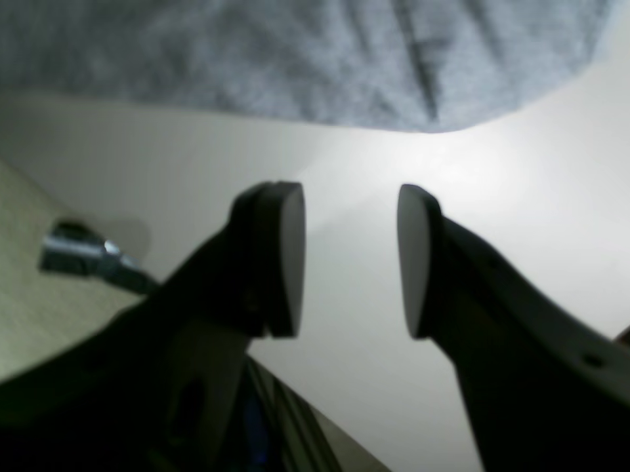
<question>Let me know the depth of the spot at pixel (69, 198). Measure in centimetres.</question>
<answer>17.3 centimetres</answer>
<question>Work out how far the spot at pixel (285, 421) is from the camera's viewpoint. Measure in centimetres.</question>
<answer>65.0 centimetres</answer>
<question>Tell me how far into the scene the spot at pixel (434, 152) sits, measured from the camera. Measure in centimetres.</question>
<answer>23.7 centimetres</answer>
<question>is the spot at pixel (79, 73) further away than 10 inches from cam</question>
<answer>No</answer>
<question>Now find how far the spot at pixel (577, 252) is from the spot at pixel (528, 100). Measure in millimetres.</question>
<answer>200 millimetres</answer>
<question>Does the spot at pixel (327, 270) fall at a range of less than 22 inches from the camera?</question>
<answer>Yes</answer>
